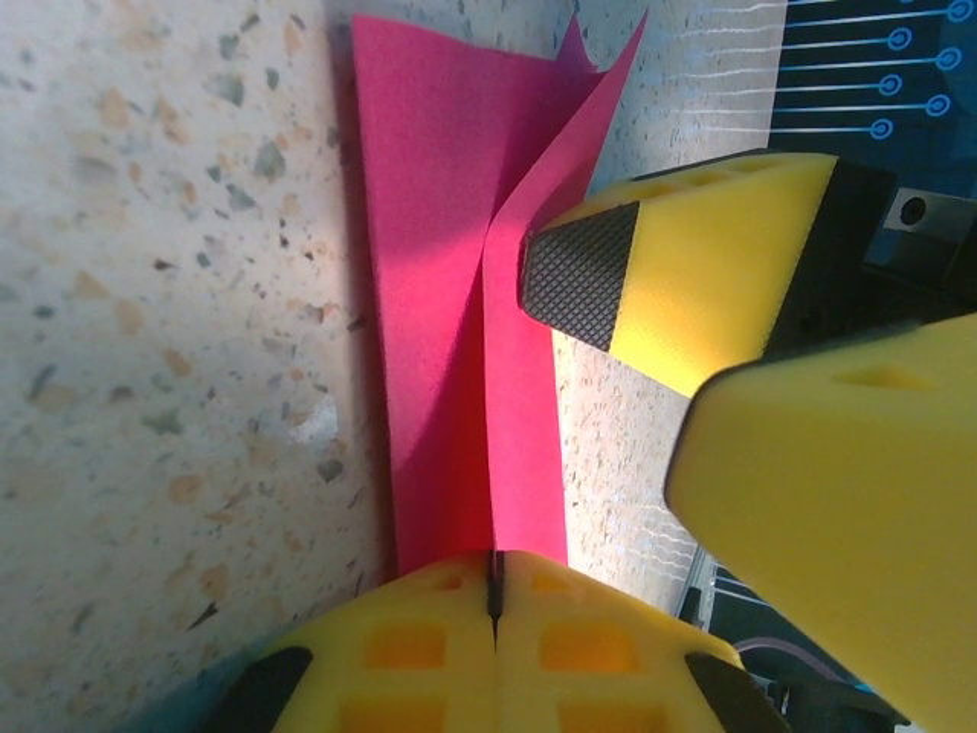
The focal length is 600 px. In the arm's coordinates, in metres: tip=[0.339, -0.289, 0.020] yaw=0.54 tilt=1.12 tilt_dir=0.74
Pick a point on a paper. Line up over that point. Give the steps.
Paper: at (483, 138)
Where the gripper would land: (435, 564)
Offset right in the picture ≈ 0.012 m
Offset up in the picture ≈ 0.066 m
Picture right, in the arm's axes = (cos(yaw), sin(yaw)) = (cos(0.54), sin(0.54)) = (0.858, 0.514)
Picture up, in the arm's axes = (-sin(yaw), cos(yaw)) = (-0.514, 0.858)
Move = offset right × picture right + offset up × picture up = 0.012 × (0.858, 0.514) + 0.066 × (-0.514, 0.858) = (-0.024, 0.063) m
Goal = tip + move = (0.339, -0.289) + (-0.024, 0.063) = (0.315, -0.226) m
Length of the move = √((-0.024)² + 0.063²) = 0.067 m
Already lined up (within 0.02 m)? 0.067 ≥ 0.02, so no
